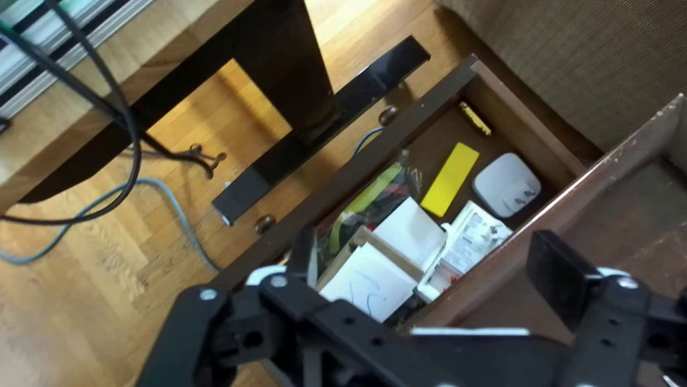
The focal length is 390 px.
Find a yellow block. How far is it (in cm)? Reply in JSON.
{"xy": [450, 179], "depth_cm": 44.4}
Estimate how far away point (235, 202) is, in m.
0.96
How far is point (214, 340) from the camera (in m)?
0.09
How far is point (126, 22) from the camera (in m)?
0.31
